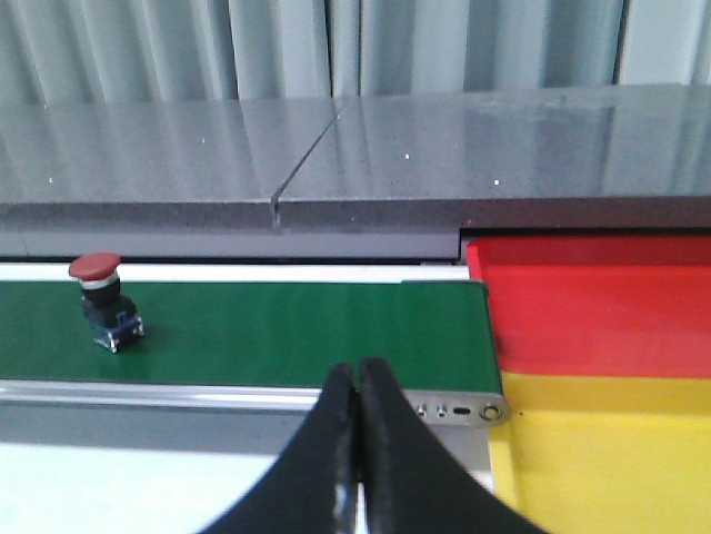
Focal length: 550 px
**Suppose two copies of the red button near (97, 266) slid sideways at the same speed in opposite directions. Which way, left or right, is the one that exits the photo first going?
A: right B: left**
B

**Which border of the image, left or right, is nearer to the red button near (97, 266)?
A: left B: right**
A

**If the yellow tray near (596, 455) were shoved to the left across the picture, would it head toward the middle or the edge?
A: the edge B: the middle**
B

